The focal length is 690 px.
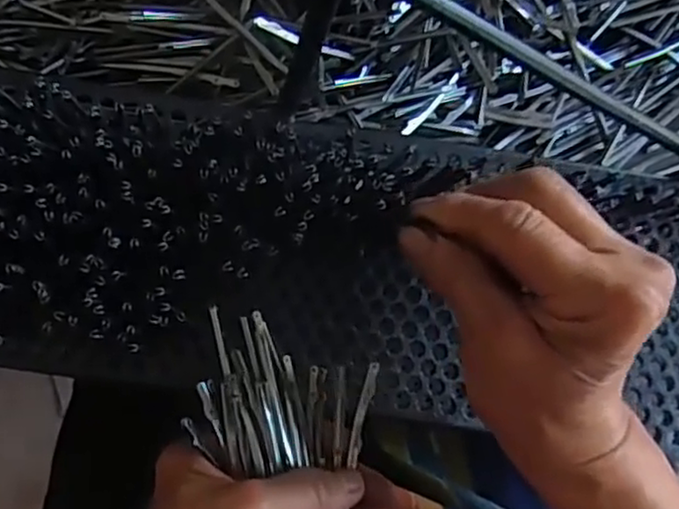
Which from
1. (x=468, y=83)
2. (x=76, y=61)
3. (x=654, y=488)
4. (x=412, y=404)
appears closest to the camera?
(x=654, y=488)

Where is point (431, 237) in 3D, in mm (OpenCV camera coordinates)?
(33, -6, 271)

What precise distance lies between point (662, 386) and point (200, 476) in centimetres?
24.1

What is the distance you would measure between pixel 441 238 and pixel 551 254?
0.137 ft

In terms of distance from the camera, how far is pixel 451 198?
0.27m

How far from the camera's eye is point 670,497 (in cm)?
28.1

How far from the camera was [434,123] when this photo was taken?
1.435 ft

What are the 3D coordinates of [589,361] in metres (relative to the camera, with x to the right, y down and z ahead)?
(0.083, 0.037, 0.248)

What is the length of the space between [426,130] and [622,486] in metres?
0.23

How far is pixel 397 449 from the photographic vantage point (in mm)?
451

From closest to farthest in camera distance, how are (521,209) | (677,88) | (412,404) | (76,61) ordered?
(521,209) < (412,404) < (76,61) < (677,88)

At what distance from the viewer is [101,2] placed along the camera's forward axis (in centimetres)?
38.5

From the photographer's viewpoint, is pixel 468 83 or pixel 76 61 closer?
pixel 76 61

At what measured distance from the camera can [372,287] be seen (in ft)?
1.15

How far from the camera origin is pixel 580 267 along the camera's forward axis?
0.24 m

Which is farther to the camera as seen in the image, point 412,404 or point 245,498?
point 412,404

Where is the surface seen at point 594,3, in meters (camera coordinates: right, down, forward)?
(0.154, -0.156, 0.462)

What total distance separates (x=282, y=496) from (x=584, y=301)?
134 mm

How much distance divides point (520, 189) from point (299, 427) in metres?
0.14

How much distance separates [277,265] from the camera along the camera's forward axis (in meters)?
0.34

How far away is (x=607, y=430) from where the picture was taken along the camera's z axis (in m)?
0.27
